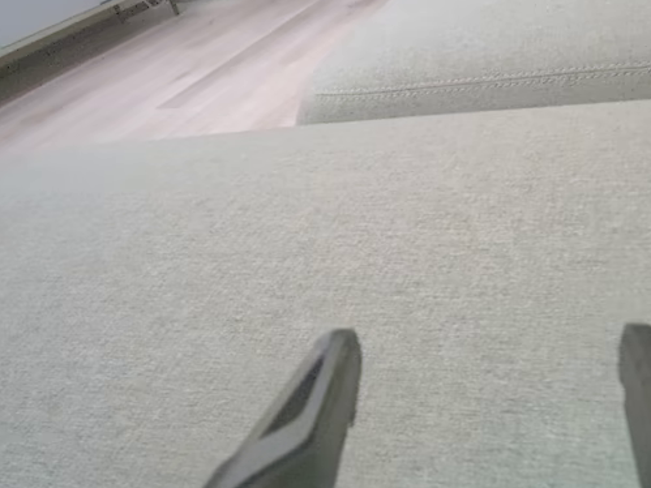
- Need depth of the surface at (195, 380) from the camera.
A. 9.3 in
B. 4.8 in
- A
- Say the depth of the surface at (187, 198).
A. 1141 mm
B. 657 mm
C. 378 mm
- C
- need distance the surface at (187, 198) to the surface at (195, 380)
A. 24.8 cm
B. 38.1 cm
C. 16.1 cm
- C
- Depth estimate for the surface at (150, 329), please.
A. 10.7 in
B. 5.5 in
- A
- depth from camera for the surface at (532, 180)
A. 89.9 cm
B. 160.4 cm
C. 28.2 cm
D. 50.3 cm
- C
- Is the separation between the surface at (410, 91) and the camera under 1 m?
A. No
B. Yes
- B
